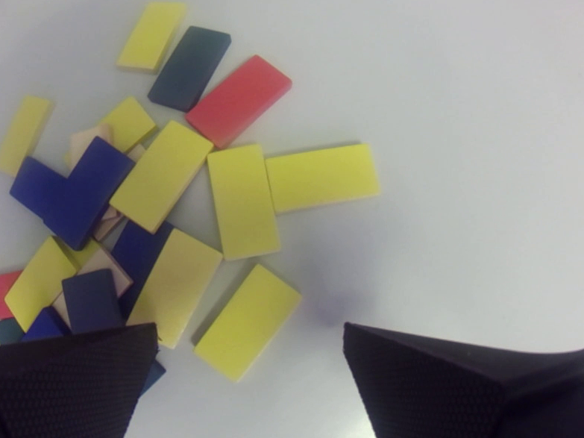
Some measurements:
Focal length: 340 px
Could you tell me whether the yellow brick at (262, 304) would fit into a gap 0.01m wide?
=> No.
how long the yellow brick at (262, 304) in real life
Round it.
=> 0.04m or so.
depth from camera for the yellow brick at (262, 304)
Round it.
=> Depth: 0.12m.
